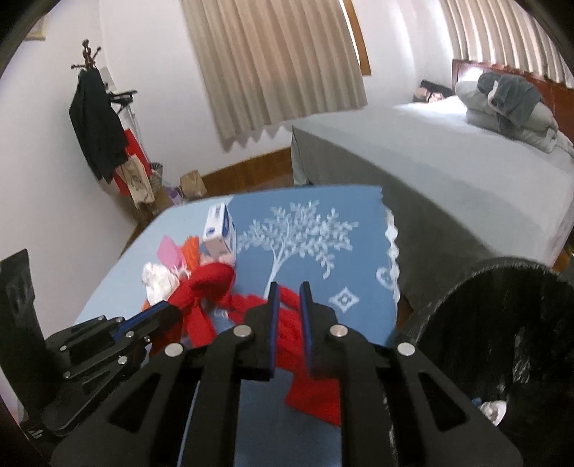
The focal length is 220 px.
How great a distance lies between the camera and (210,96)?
1600mm

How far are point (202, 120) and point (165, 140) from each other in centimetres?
41.5

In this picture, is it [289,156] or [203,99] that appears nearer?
[203,99]

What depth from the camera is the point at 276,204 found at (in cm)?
43.5

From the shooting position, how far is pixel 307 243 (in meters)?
0.32

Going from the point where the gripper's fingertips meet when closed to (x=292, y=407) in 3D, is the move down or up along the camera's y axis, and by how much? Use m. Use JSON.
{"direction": "down", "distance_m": 0.114}

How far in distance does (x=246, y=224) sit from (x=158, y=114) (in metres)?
2.00

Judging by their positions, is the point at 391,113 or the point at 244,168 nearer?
the point at 391,113

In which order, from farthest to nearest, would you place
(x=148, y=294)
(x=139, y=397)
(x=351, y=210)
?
1. (x=351, y=210)
2. (x=148, y=294)
3. (x=139, y=397)

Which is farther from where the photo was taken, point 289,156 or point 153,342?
point 289,156

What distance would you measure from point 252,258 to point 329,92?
6.834 feet

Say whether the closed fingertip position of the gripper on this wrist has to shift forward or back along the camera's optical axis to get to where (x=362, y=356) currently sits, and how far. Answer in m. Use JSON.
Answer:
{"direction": "back", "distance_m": 0.065}

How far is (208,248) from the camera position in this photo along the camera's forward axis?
0.30 m

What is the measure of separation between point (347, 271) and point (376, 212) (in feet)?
0.45

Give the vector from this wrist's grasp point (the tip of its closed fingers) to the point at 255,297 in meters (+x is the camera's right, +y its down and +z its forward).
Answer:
(-0.039, 0.033, 0.115)

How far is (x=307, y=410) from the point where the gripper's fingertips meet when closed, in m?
0.11

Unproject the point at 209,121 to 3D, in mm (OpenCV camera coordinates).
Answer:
(-744, -1080, 1778)

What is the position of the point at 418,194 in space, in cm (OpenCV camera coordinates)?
(33.3, -10.6, 48.6)

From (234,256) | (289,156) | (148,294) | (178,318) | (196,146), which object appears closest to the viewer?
(178,318)

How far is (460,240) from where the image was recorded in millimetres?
368

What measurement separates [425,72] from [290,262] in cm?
308.8

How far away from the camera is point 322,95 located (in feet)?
5.87

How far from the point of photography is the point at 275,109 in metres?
1.81

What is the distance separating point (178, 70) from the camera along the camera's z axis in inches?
55.04

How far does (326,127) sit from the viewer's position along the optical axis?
3.730ft

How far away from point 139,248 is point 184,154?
5.873 ft

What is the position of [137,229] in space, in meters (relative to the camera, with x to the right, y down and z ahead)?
(-1.256, -0.062, 1.519)
